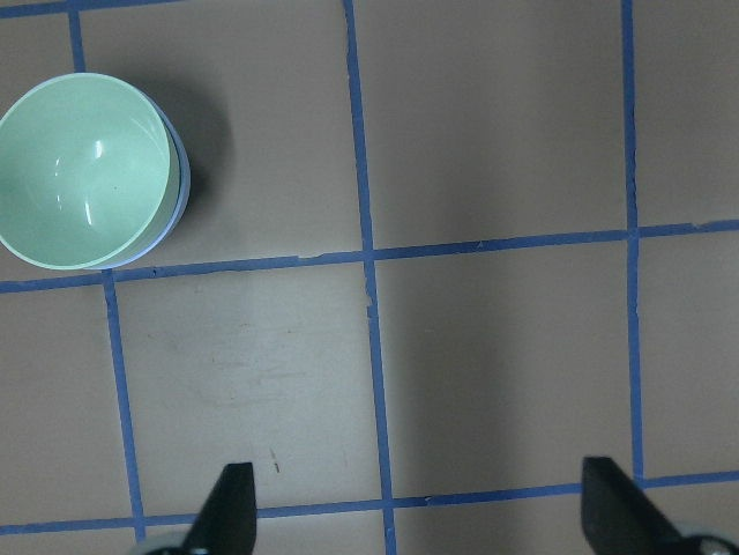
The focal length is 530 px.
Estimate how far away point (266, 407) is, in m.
0.50
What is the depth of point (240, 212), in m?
0.48
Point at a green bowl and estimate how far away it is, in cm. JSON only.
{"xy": [81, 168], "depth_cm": 46.9}
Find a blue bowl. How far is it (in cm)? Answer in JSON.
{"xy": [180, 191], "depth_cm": 42.6}
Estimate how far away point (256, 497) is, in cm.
50.9
